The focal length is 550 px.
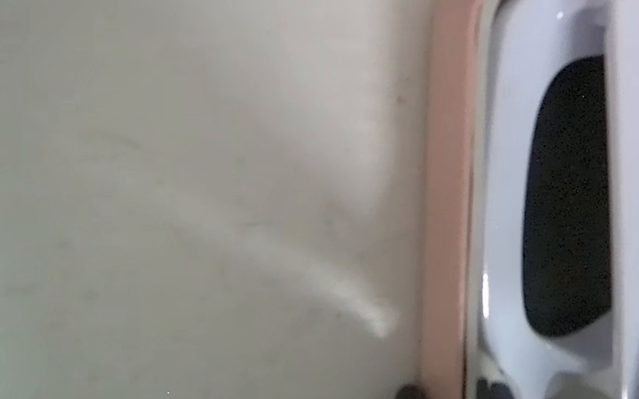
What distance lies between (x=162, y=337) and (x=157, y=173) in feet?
0.074

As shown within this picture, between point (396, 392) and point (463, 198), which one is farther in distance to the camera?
point (396, 392)

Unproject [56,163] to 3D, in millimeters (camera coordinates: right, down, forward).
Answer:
(-29, -5, 75)

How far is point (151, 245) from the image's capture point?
0.272ft

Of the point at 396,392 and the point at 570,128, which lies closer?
the point at 570,128

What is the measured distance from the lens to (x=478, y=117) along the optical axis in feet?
0.241

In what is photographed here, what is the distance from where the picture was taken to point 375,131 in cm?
8.5

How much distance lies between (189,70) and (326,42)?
1.8cm

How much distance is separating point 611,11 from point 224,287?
0.218ft

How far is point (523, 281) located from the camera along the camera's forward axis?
0.288 ft

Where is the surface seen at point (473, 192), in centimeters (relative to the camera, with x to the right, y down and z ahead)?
(2.2, -0.1, 7.6)

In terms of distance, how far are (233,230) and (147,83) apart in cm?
2.2

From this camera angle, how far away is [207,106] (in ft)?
0.253

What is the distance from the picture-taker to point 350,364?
9.8 centimetres

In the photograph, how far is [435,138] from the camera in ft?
0.271

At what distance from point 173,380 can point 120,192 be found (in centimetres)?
2.8

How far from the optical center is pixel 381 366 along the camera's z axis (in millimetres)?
100

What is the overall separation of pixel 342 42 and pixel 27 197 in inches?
1.62

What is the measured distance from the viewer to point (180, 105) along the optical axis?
76 millimetres

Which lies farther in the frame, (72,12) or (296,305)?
(296,305)

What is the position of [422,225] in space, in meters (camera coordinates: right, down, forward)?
(0.018, 0.004, 0.093)
